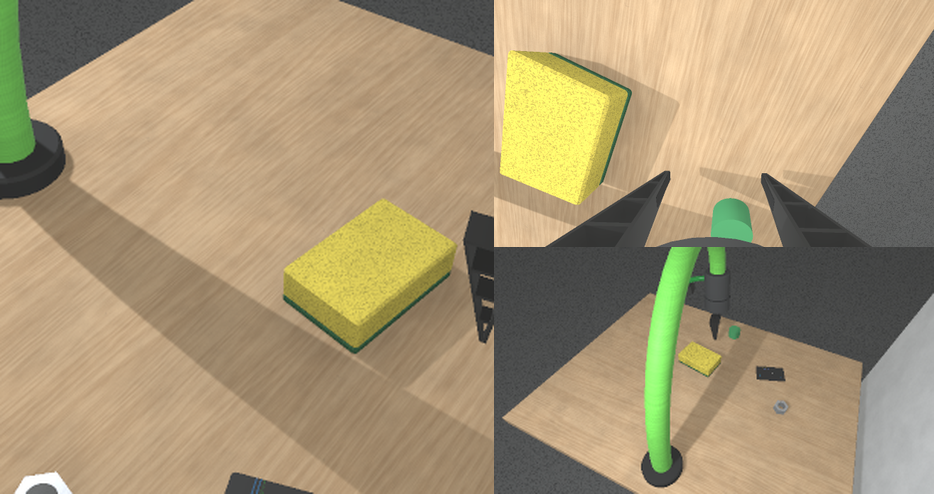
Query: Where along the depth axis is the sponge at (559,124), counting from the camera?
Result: About 132 mm.
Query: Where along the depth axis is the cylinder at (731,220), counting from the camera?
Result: About 160 mm.
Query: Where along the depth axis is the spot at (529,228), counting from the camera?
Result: About 220 mm.
